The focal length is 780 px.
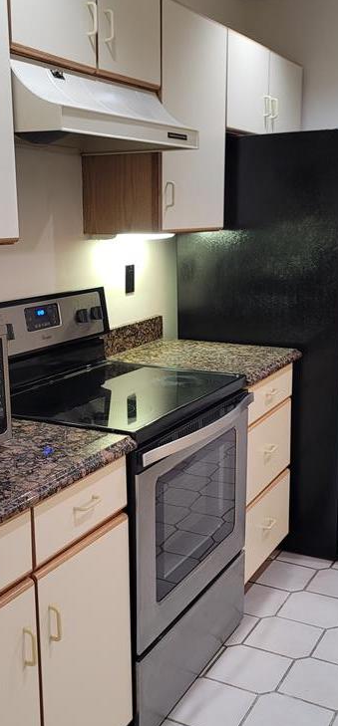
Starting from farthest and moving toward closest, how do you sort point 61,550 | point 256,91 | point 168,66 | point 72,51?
point 256,91
point 168,66
point 72,51
point 61,550

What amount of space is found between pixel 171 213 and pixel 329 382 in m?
0.94

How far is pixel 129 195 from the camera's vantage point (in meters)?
2.59

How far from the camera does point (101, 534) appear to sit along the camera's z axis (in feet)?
5.90

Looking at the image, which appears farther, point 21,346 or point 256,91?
point 256,91

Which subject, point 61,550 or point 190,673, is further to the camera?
point 190,673

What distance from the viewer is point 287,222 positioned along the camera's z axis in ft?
9.99

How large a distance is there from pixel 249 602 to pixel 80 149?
1698 millimetres

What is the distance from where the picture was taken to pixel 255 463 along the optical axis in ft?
9.08

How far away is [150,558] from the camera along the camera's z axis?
1.99 metres

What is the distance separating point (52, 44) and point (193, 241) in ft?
4.53

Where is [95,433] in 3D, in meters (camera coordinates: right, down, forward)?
(-0.18, 0.17, 1.90)

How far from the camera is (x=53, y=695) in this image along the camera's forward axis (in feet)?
5.46

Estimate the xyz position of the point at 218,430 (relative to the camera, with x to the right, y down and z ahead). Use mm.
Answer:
(146, 198, 2295)

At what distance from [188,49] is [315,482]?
1711 millimetres

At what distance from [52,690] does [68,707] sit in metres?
0.10

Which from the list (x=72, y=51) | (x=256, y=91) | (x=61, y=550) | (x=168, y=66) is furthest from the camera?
(x=256, y=91)

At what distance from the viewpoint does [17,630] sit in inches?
60.3

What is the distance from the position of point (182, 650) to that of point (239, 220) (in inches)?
66.3

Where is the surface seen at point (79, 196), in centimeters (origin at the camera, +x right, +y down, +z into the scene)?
(-30, -56, 263)

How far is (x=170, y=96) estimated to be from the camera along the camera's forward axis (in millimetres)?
2571

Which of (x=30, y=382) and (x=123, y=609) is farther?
(x=30, y=382)

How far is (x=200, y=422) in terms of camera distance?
2177mm
